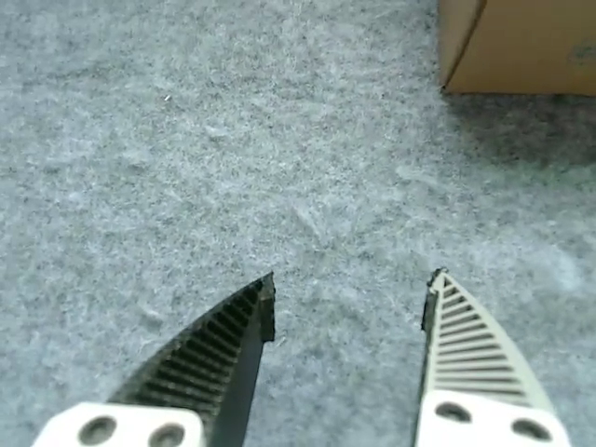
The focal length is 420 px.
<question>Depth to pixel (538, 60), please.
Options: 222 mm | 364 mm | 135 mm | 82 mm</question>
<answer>135 mm</answer>
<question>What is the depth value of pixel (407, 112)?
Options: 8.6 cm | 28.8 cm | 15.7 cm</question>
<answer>15.7 cm</answer>
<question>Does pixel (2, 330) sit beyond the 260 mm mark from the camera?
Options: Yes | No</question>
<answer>No</answer>
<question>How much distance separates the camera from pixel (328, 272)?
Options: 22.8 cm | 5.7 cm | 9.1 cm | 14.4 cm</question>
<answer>14.4 cm</answer>
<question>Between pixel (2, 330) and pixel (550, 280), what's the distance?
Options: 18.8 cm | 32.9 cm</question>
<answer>18.8 cm</answer>
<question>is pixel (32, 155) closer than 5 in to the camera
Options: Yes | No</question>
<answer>No</answer>
